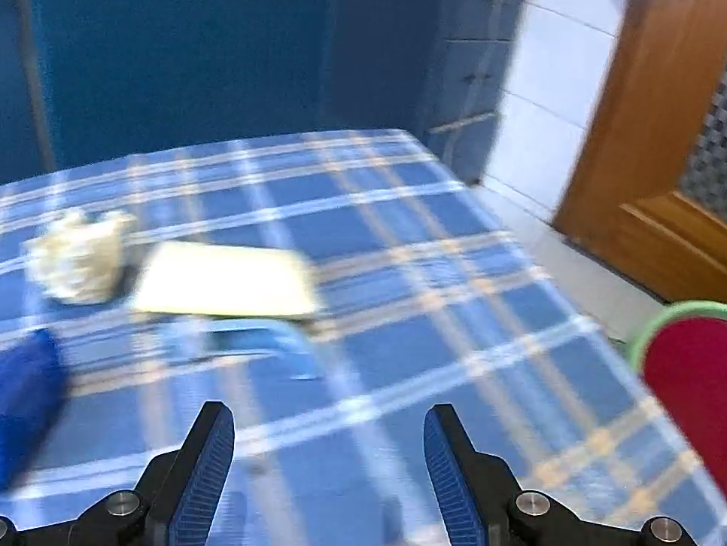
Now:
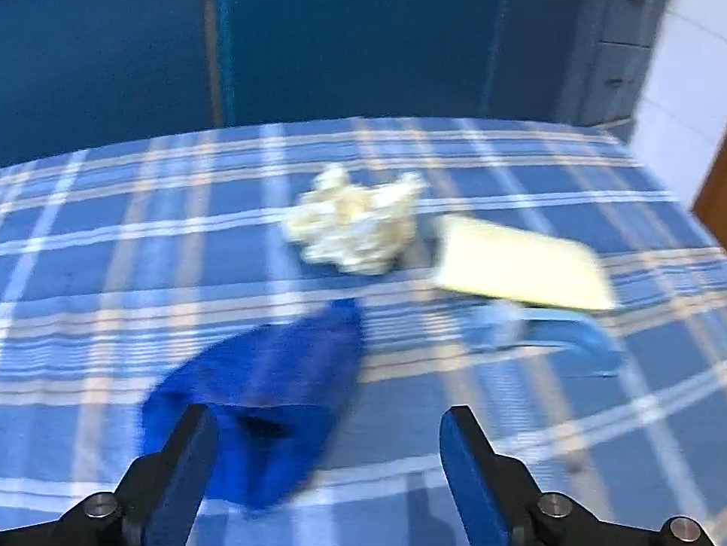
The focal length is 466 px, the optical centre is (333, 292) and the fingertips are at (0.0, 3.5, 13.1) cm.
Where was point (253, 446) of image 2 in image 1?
out of view
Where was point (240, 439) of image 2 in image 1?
out of view
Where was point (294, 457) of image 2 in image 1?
out of view
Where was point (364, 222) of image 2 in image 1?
[68, 260]
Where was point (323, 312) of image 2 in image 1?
[26, 341]
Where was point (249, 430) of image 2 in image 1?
out of view
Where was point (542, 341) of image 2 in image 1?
[240, 350]
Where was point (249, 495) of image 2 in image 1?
out of view
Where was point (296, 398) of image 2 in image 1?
out of view
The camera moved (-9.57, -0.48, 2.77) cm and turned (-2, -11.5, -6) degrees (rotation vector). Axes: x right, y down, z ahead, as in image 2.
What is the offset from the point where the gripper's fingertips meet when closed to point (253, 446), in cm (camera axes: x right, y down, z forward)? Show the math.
Match in image 1: out of view, so can't triangulate
Depth by eye ~ 13.8 cm
Right of the camera ~ -2.5 cm
Down from the camera ~ 4.8 cm
Offset = (right, down, depth) - fingertips = (-2.5, 4.8, 13.8) - (0.0, 3.5, 13.1) = (-2.5, 1.3, 0.7) cm
Is that point where the fingertips would close? maybe
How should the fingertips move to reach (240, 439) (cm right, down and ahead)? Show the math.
Match in image 1: out of view, so can't triangulate
Depth by eye ~ 13.7 cm
Right of the camera ~ -2.9 cm
Down from the camera ~ 4.5 cm
Offset = (right, down, depth) - fingertips = (-2.9, 4.5, 13.7) - (0.0, 3.5, 13.1) = (-2.9, 1.0, 0.6) cm
Is that point where the fingertips would close? maybe
